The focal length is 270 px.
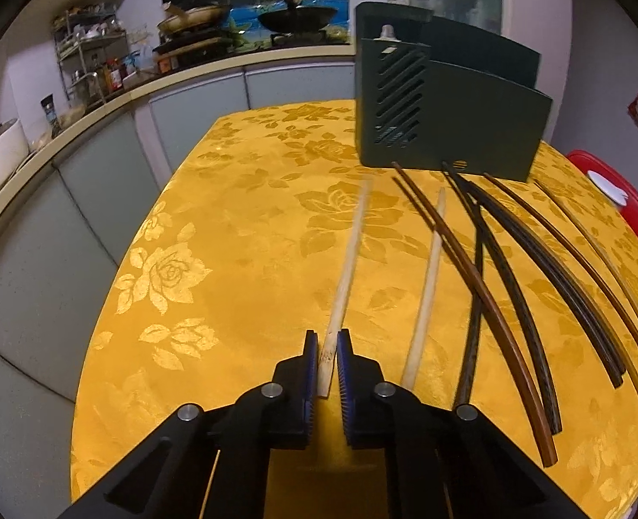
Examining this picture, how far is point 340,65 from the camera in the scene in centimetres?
71.2

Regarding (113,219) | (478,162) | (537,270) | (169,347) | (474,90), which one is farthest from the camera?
(113,219)

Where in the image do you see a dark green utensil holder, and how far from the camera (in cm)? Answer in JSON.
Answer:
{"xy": [450, 117], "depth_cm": 19.9}

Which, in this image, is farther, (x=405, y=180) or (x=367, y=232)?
(x=405, y=180)

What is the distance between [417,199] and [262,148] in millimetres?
189

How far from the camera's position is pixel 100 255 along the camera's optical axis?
568 mm

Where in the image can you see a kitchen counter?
(108, 99)

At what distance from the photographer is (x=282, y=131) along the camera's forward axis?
331 millimetres

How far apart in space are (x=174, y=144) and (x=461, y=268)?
1.029 m

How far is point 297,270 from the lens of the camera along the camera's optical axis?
16.3cm

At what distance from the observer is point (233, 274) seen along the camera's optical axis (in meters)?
0.163

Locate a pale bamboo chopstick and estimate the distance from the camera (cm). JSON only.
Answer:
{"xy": [346, 273], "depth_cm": 15.9}

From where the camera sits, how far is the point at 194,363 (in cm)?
12.3

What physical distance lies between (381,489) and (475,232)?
18.0 cm

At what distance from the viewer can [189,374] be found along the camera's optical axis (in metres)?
0.118

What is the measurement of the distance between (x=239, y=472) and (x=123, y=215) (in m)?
0.927

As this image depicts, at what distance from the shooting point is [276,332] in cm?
13.5

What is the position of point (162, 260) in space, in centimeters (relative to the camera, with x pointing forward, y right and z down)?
(17.7, -11.8, -0.1)

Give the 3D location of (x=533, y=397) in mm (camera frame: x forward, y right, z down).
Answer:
(88, 109, 68)

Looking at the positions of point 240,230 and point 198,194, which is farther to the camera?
point 198,194
